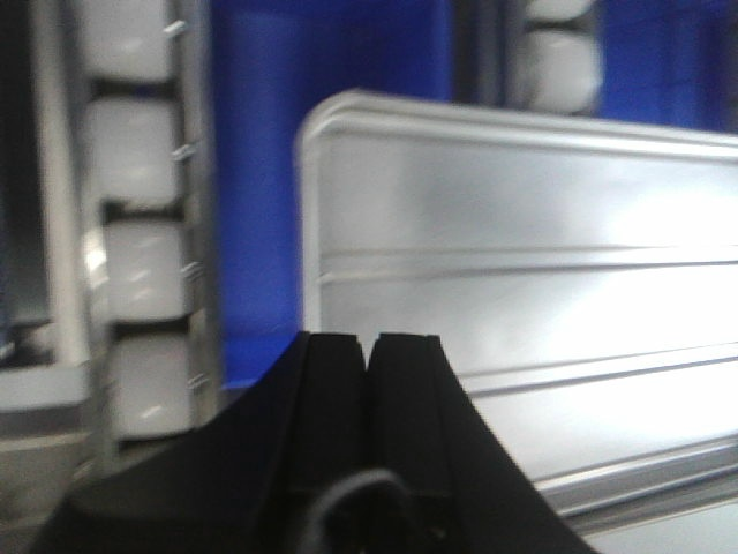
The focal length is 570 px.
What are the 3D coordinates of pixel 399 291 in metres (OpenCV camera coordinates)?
(0.015, 0.014, 0.204)

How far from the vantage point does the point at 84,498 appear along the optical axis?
0.06 metres

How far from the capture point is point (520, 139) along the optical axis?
21.7 cm

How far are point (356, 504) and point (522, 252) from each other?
16.6cm

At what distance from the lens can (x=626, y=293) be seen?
0.23 metres

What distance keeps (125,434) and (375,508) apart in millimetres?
144

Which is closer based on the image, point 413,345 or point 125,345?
point 413,345

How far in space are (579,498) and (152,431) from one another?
168 millimetres

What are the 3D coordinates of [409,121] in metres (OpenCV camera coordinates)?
(0.019, -0.045, 0.201)

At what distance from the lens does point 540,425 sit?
0.23 metres

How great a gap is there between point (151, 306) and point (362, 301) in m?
0.07

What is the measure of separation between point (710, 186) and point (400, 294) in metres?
0.14

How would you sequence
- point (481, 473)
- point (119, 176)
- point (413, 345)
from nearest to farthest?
point (481, 473) → point (413, 345) → point (119, 176)

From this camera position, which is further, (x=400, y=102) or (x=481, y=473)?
(x=400, y=102)

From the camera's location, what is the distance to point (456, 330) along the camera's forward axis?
8.47 inches

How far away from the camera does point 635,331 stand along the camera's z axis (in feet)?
0.78

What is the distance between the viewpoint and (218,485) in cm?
6.1

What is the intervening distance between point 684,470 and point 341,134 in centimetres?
19.8

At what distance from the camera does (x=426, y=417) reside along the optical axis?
0.08 m

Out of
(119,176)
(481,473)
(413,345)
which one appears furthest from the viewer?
(119,176)

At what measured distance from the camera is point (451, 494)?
0.220 feet

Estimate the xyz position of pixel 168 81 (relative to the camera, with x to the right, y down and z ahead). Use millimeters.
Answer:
(-61, -56, 189)
